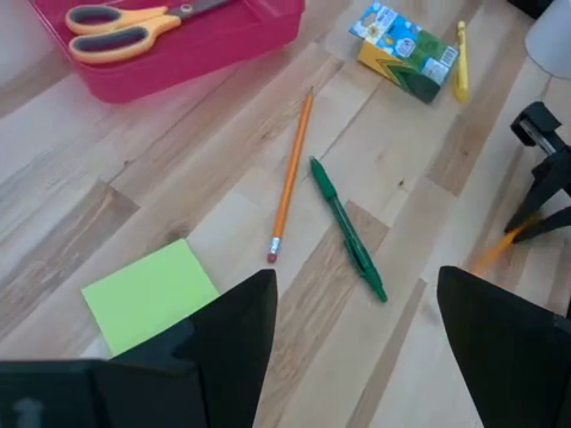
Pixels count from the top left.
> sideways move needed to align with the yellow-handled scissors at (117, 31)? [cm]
Left: 20 cm.
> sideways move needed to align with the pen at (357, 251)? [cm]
Right: 2 cm.
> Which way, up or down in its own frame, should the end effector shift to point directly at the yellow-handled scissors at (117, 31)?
Up.
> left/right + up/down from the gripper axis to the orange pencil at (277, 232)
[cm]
Left: 5 cm, down: 7 cm.
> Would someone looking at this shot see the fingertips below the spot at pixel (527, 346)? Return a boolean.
False.
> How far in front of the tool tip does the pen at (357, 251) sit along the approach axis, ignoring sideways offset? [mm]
205 mm.
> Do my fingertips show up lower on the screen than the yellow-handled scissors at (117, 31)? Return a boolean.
True.
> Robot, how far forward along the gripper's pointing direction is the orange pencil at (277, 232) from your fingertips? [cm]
20 cm.
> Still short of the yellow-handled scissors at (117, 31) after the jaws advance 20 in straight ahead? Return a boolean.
False
